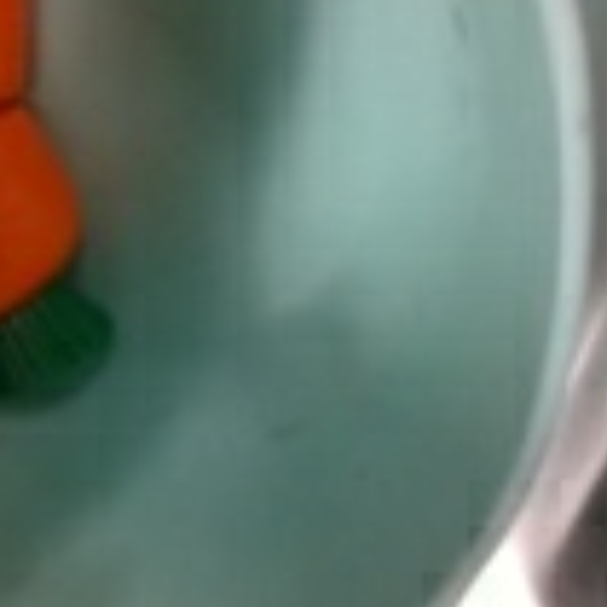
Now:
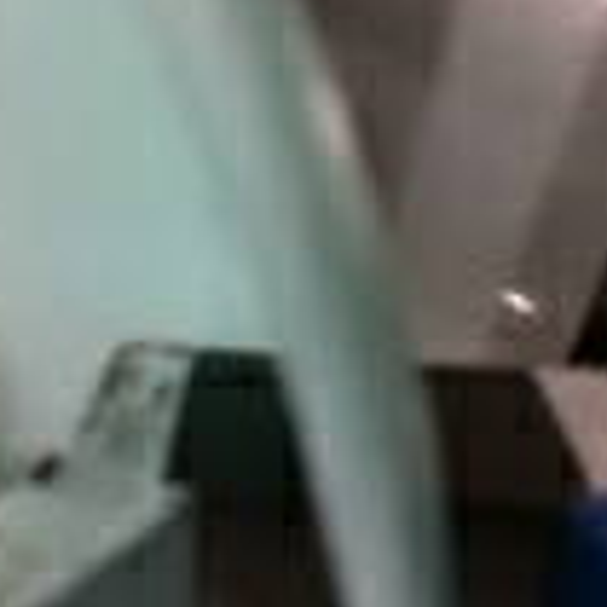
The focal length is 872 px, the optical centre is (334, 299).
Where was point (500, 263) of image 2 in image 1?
out of view
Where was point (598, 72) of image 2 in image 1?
out of view
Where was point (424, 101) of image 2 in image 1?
out of view
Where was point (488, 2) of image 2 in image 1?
out of view
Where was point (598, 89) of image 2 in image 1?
out of view
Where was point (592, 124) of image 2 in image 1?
out of view
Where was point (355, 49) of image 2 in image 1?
out of view
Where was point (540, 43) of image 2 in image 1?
out of view
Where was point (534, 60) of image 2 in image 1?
out of view
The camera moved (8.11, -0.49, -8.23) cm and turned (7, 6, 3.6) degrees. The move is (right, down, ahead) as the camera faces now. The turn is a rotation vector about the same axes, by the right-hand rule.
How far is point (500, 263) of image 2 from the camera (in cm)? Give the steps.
Match in image 1: out of view, so can't triangulate
Estimated depth ≈ 23.3 cm
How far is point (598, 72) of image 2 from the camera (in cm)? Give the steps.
Match in image 1: out of view, so can't triangulate
Estimated depth ≈ 22.0 cm
